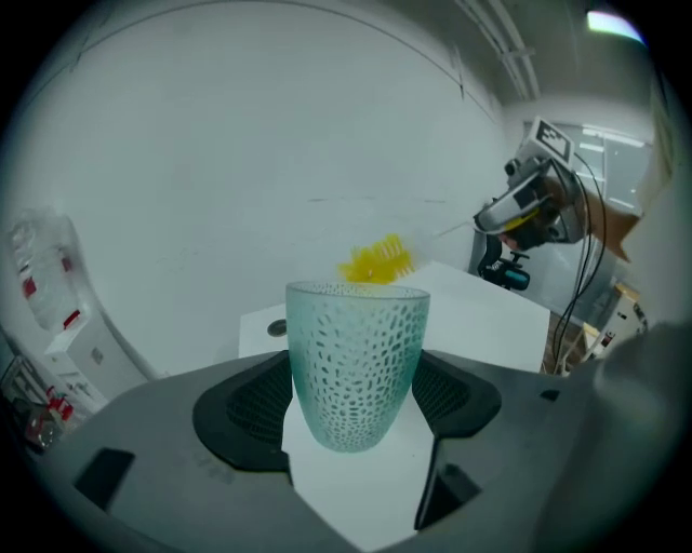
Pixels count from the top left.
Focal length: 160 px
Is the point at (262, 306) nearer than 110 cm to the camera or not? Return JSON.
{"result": true}
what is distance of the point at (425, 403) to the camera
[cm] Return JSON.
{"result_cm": 6.7}
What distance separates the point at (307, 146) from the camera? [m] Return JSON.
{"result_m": 0.530}
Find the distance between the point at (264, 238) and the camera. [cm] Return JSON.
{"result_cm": 58.6}
